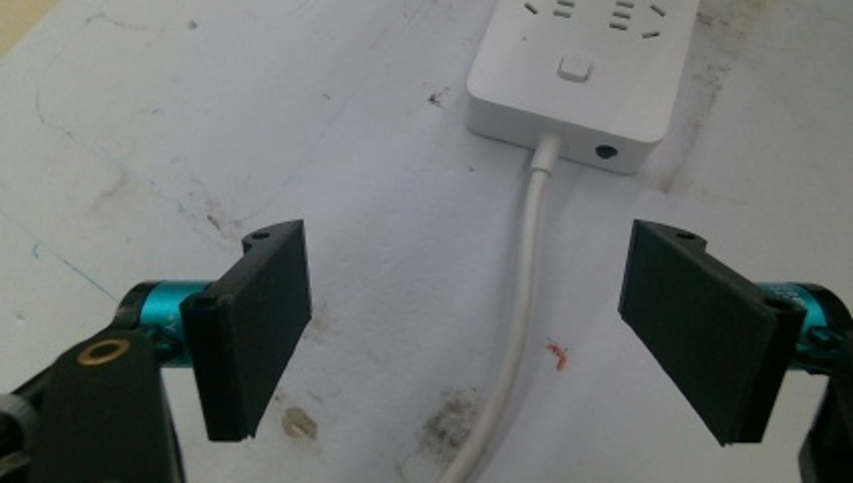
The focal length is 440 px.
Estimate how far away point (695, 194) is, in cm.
19.8
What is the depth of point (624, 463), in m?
0.169
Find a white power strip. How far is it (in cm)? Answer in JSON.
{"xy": [576, 71], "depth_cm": 18.5}
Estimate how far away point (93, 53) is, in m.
0.257
